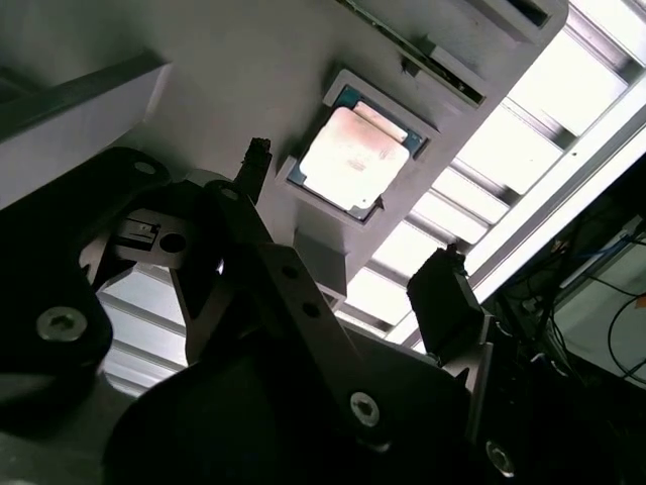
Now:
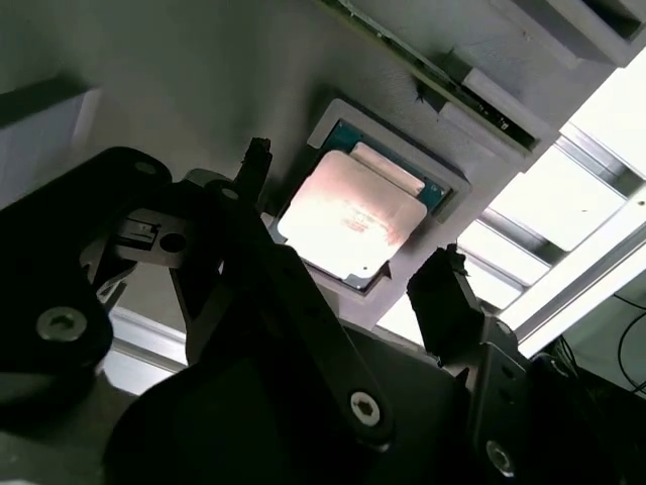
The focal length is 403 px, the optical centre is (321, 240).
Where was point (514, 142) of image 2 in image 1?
[468, 99]
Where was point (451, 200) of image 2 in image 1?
[427, 147]
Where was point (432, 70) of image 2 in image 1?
[410, 47]
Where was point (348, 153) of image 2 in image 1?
[352, 109]
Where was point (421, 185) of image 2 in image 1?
[405, 134]
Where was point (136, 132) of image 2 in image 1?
[195, 96]
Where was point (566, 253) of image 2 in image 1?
[521, 196]
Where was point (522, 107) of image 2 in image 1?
[473, 74]
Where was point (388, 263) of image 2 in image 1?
[381, 196]
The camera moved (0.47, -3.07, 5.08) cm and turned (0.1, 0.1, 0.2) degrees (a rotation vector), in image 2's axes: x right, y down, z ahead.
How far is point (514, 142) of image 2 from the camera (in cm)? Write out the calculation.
Match in image 1: (468, 99)
Lens distortion: small
Corrected for the turn = (468, 99) rotated by (-0.1, -0.1, -0.2) degrees = (467, 99)
Disparity in x = 467 - 514 = -47 px
Pixels from centre = 467 - 321 = 146 px
Depth = (focal length × move right - pixels from centre × move ahead) / disparity = (403 × 0.47 - 146 × 5.08) / (-47) = (189.41 - 741.68) / (-47) = -552.27 / (-47) = 11.8 cm
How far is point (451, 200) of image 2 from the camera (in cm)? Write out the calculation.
Match in image 1: (427, 147)
Lens distortion: small
Corrected for the turn = (427, 147) rotated by (-0.1, -0.1, -0.2) degrees = (426, 147)
Disparity in y = 147 - 200 = -53 px
Pixels from centre = 147 - 240 = -93 px
Depth = (focal length × move down - pixels from centre × move ahead) / disparity = (403 × (-3.07) - (-93) × 5.08) / (-53) = (-1237.21 - (-472.44)) / (-53) = -764.77 / (-53) = 14.4 cm
